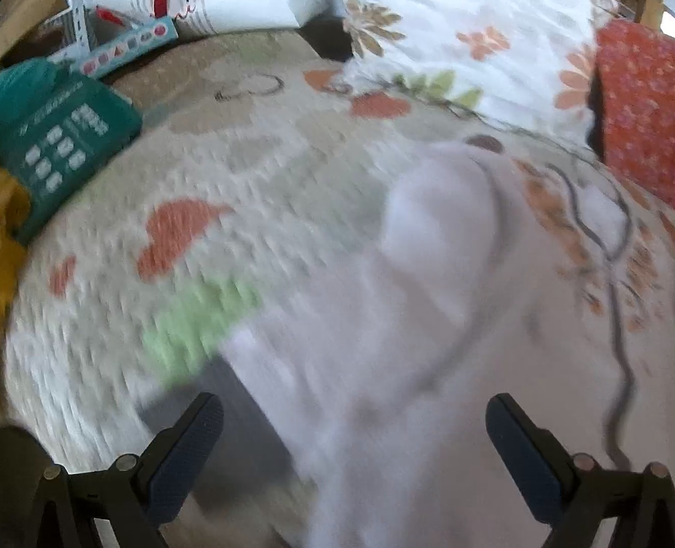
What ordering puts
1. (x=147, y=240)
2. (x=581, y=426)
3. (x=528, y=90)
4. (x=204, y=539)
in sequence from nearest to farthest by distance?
1. (x=204, y=539)
2. (x=581, y=426)
3. (x=147, y=240)
4. (x=528, y=90)

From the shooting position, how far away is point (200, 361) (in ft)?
0.567

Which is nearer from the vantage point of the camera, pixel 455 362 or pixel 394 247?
pixel 455 362

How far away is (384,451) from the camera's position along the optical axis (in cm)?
14.9

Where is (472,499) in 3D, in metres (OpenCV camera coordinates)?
(0.076, 0.127, 0.129)

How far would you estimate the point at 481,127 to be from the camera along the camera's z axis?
1.220 feet

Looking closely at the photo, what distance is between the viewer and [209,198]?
10.31 inches

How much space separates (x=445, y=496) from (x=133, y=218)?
32.7 centimetres

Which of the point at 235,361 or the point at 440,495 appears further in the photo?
the point at 235,361

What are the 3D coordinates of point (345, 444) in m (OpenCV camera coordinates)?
(0.004, 0.092, 0.151)

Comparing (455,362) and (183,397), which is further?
(455,362)

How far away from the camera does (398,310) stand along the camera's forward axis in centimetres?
20.4

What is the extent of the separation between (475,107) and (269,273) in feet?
1.263

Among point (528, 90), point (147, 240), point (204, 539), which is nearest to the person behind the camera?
point (204, 539)

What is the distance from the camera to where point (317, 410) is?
6.34 inches

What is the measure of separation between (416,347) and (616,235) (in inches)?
12.27

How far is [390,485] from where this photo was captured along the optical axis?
0.138 meters

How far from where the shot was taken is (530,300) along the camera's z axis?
0.202 m

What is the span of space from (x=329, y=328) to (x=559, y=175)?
14.42 inches

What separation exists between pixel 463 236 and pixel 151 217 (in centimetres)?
26.4

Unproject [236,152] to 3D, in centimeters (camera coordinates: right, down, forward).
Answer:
(-10.9, -13.2, 30.5)

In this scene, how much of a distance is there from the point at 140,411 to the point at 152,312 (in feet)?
0.227

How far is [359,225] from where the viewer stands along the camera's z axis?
0.840 feet
